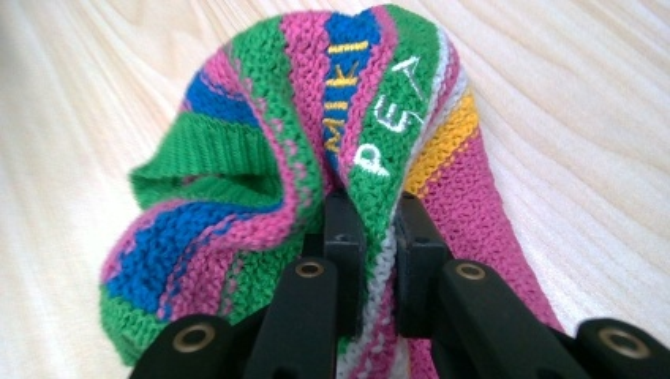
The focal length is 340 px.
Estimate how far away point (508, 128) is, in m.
0.136
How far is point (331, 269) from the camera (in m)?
0.070
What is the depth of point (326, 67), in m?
0.094
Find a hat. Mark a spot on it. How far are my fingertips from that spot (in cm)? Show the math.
Where the fingertips would meet: at (361, 215), depth ≈ 11.2 cm
Hat: at (326, 108), depth ≈ 9.3 cm
Forward = object depth - fingertip depth = 9.3 - 11.2 = -1.9 cm
Right of the fingertips ≈ -1.1 cm
Down from the fingertips ≈ -3.1 cm
Total distance = √(forward² + right² + down²) = √((-1.9)² + (-1.1)² + (-3.1)²) = 3.8 cm
